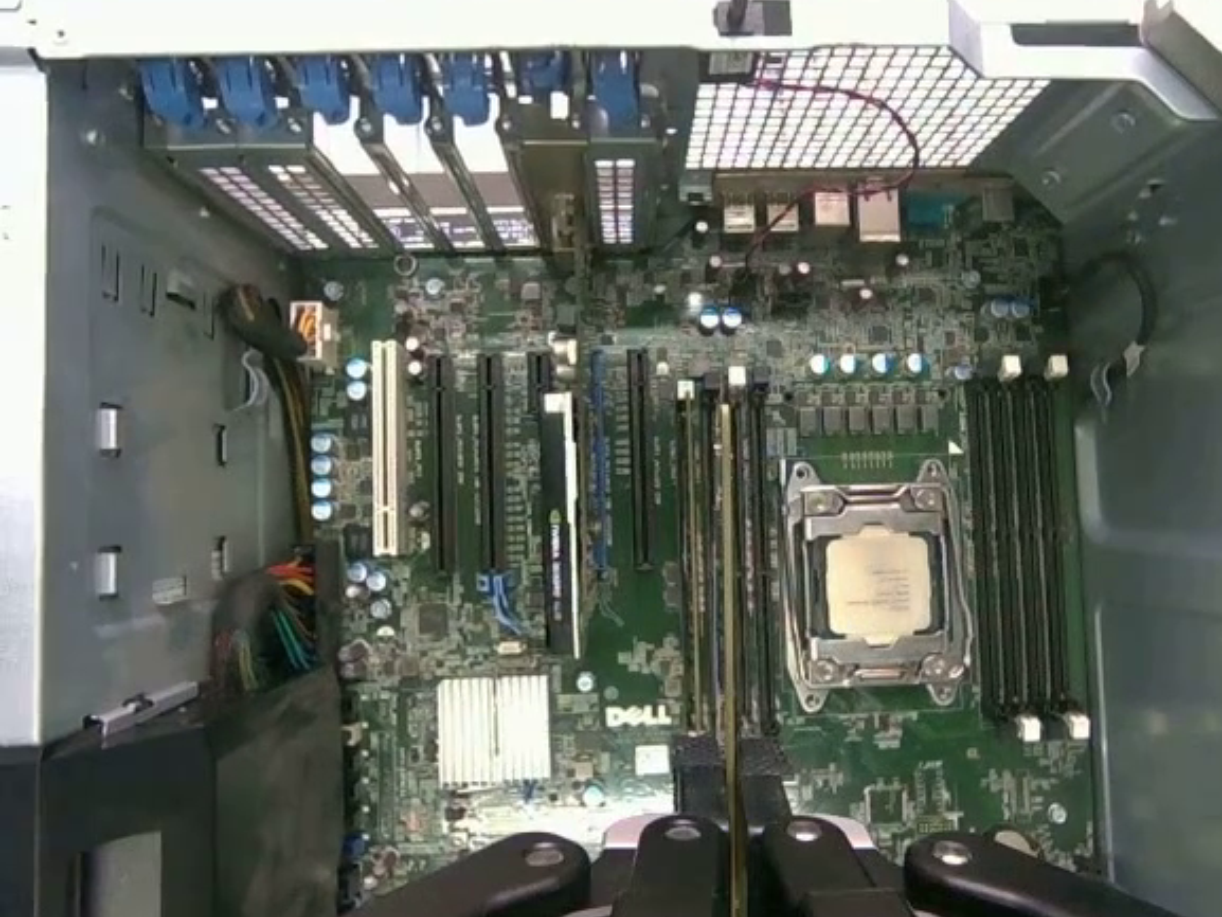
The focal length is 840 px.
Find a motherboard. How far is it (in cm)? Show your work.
Location: (699, 486)
Endpoints: (345, 571), (1074, 529)
Span in the image = √((1074 - 345)² + (571 - 529)²) = 730 px
Real span ≈ 30.4 cm
Distance = focal length × real span / span in the image = 840 × 30.4 / 730 = 35.0 cm
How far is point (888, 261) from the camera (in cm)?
35.9
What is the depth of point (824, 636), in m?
0.344
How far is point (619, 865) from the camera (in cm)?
11.2
